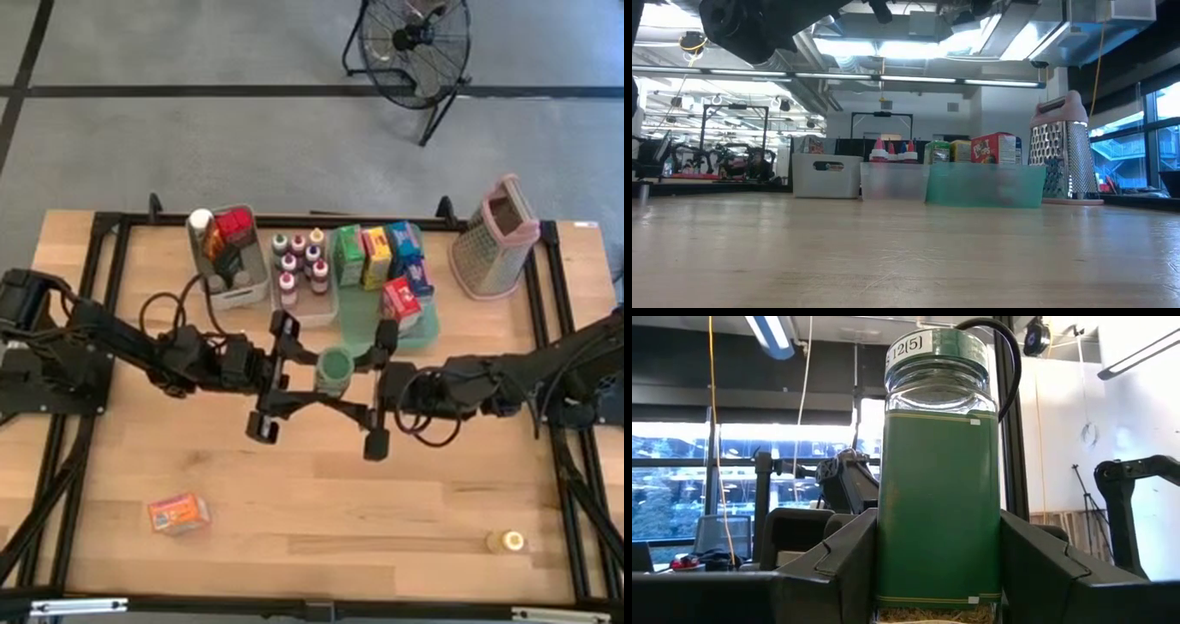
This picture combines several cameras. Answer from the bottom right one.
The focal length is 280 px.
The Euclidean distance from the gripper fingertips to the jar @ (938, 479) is 0.03 metres.
